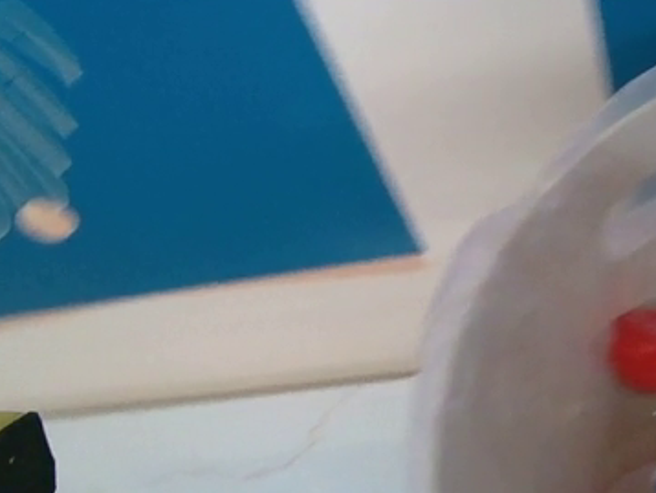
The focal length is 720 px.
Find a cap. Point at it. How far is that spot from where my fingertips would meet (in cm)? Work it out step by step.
Where the fingertips would meet: at (400, 449), depth ~ 9.4 cm
Cap: at (653, 343), depth ~ 24.7 cm
Ahead = object depth - fingertip depth = 24.7 - 9.4 = 15.3 cm
Right of the fingertips ~ 8.9 cm
Down from the fingertips ~ 1.8 cm
Distance = sqrt(ahead**2 + right**2 + down**2) = sqrt(15.3**2 + 8.9**2 + 1.8**2) = 17.8 cm
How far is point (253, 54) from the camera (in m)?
0.350
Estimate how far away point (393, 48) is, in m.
0.341
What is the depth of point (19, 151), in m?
0.415
